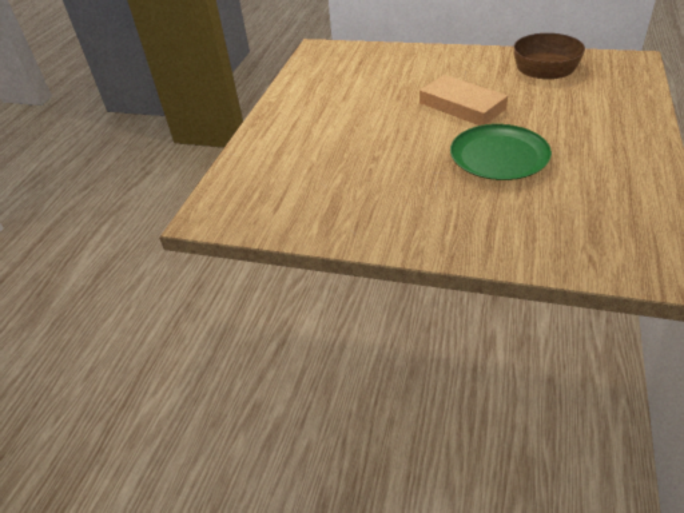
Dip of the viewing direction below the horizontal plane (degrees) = 43
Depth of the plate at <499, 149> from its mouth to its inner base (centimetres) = 1.1
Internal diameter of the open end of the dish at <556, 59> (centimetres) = 13.1
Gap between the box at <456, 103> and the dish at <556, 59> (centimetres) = 12.3
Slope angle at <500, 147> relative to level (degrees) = 0
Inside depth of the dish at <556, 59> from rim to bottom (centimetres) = 3.7
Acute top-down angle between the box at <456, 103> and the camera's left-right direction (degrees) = 44
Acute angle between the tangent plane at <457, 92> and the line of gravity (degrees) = 90
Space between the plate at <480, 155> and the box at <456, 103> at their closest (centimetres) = 1.6
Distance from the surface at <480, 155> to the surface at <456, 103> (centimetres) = 13.7
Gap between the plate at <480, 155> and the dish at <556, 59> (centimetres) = 19.6
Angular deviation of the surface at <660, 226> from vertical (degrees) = 90
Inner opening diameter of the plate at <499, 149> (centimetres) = 15.6
